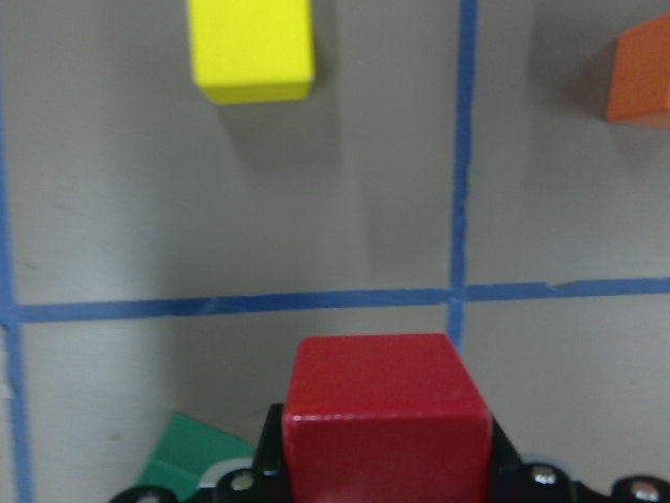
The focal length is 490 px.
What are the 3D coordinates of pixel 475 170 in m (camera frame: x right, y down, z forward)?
(0.078, -0.045, 0.272)

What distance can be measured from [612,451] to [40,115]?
1.240ft

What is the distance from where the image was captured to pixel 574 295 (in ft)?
0.944

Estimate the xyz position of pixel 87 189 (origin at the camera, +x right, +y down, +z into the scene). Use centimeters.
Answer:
(-12.7, -3.2, 25.3)

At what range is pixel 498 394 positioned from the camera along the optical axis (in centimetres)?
29.1

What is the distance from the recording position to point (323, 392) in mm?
126

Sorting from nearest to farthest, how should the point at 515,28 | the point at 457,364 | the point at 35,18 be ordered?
the point at 457,364 → the point at 35,18 → the point at 515,28

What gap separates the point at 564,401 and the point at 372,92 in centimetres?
21.4

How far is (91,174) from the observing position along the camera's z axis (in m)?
0.253

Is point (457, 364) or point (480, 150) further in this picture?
point (480, 150)

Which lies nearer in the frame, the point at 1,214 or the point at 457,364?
the point at 457,364

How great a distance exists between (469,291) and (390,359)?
0.497ft

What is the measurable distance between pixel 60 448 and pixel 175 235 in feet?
0.440

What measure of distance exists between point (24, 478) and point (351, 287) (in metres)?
0.208

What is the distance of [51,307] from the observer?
0.259 meters

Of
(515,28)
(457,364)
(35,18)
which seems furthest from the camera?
(515,28)

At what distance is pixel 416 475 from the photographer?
11.9 centimetres

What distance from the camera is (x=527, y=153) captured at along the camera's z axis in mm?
274

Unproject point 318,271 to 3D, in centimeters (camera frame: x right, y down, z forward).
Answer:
(-0.9, 1.1, 27.1)

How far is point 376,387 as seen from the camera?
0.415ft

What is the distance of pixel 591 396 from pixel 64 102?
33.8 cm

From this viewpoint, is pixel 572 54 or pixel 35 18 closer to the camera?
pixel 35 18

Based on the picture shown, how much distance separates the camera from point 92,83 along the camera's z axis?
24.7 centimetres
